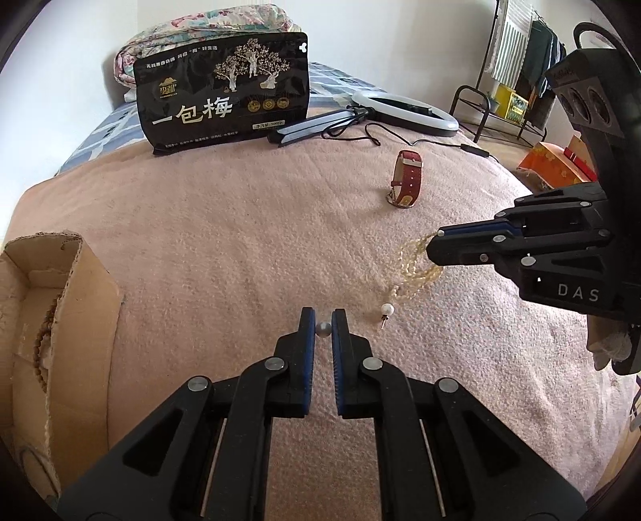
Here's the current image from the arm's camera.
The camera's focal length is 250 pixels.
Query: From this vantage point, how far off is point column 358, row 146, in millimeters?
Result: About 322 mm.
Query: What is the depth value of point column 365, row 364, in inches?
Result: About 3.0 in.
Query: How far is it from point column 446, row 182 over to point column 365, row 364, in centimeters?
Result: About 29.1 cm.
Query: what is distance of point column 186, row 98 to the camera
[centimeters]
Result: About 23.5 cm.
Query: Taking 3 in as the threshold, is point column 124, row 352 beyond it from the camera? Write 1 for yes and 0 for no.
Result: 1
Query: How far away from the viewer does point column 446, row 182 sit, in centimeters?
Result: About 28.8 cm.
